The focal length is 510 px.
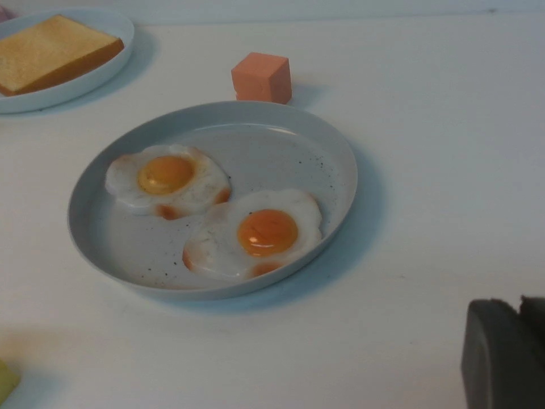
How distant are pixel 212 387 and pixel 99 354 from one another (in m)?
0.067

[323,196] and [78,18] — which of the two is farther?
[78,18]

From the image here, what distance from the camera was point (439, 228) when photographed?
31.8 cm

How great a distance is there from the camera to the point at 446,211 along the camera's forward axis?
329 millimetres

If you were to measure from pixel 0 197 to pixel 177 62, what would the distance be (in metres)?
0.220

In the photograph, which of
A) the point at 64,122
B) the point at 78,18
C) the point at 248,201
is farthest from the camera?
the point at 78,18

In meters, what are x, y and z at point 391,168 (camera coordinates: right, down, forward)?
(0.086, -0.026, 0.368)

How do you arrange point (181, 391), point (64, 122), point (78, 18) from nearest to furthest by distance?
point (181, 391) < point (64, 122) < point (78, 18)

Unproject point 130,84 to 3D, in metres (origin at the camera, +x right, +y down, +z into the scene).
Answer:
(-0.135, -0.114, 0.505)

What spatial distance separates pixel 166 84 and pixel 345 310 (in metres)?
0.309

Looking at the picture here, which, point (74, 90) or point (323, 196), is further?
point (74, 90)

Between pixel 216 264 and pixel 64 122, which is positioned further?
pixel 64 122

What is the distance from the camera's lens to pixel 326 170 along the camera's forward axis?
1.206ft

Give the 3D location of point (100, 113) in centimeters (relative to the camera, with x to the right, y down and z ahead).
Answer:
(-15.2, -8.1, 47.2)

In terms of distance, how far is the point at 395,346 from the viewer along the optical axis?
0.262 m

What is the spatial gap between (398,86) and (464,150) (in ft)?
0.344

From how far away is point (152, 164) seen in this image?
1.244 feet

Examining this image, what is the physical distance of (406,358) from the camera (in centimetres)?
25.6

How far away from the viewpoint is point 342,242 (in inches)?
12.62

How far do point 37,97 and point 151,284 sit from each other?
0.252m

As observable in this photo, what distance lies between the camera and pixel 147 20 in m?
0.601

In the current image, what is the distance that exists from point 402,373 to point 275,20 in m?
0.440

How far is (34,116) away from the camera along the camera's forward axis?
0.478 metres
